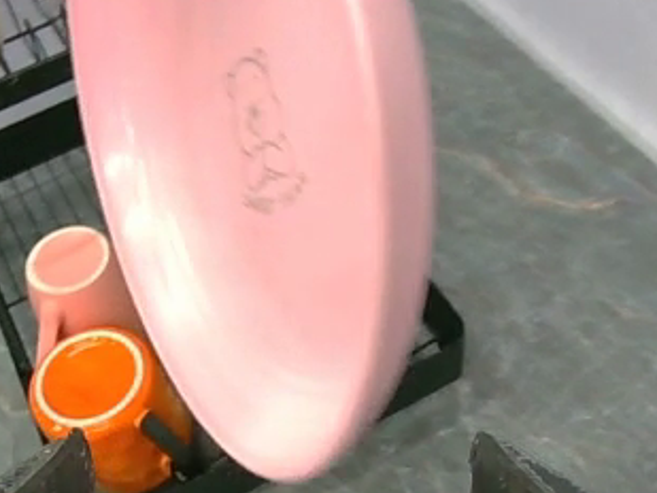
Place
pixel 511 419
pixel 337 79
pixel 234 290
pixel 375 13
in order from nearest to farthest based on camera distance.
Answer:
1. pixel 375 13
2. pixel 337 79
3. pixel 234 290
4. pixel 511 419

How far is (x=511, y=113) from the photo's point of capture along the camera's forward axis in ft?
2.575

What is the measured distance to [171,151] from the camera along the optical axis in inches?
11.62

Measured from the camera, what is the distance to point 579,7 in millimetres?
779

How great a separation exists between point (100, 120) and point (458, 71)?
57.7 centimetres

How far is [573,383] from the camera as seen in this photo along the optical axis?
0.597 meters

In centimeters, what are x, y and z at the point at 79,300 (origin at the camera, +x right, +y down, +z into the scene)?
(-16.2, 3.5, 53.5)

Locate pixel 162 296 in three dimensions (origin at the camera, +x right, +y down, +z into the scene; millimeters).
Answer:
(-59, 18, 296)

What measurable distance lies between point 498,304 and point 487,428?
10.8 cm

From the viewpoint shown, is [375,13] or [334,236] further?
[334,236]

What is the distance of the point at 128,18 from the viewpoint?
0.945ft

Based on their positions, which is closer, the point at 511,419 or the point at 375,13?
the point at 375,13

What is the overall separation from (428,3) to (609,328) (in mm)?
434

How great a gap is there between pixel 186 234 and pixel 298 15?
0.105 m

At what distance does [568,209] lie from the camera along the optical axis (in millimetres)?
704

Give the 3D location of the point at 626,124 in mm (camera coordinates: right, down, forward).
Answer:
(262, -106, 759)

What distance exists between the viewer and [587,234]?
685 mm

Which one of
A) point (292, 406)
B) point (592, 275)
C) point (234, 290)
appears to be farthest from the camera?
point (592, 275)

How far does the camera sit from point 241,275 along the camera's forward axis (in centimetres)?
27.2

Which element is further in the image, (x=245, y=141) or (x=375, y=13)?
(x=245, y=141)

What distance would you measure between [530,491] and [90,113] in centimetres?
24.1

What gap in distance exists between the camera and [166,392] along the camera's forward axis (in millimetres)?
519

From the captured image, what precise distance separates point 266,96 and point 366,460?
38.7 cm
